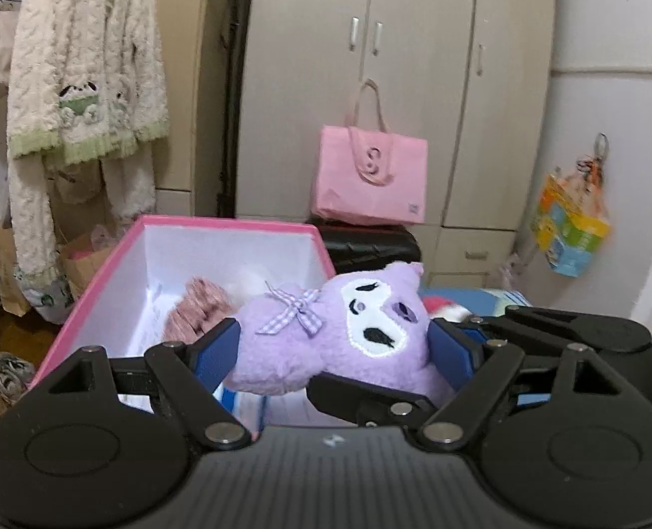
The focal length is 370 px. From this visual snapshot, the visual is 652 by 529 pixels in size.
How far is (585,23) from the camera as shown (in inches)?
32.06

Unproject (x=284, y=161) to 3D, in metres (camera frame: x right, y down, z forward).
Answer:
(-0.125, -0.311, 1.091)

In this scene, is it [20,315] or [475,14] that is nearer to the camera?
[475,14]

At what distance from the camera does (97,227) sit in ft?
3.378

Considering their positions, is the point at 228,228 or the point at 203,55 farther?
the point at 203,55

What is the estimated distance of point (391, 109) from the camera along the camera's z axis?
1.055 m

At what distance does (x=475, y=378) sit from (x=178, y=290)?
0.411 metres

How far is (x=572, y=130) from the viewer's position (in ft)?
3.228

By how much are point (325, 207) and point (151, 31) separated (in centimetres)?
74.0

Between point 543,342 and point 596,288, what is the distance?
98.2 cm

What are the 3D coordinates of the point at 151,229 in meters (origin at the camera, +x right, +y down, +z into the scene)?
(-0.200, -0.037, 0.392)

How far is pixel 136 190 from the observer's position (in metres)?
1.102

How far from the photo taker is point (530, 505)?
41 millimetres

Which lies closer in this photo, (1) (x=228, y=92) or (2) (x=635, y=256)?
(2) (x=635, y=256)

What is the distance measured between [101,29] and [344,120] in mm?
747

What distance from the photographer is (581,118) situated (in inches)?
36.63

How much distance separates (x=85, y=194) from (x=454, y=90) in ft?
4.342

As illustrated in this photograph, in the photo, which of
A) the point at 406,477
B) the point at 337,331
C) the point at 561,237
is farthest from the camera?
the point at 561,237

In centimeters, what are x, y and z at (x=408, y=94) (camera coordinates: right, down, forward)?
(25.3, -51.9, 103.8)

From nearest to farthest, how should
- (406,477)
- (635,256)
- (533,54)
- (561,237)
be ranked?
1. (406,477)
2. (635,256)
3. (561,237)
4. (533,54)

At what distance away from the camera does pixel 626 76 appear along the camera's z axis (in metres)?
0.689

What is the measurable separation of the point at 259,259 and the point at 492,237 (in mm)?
1134

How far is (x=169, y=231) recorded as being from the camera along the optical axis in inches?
15.62
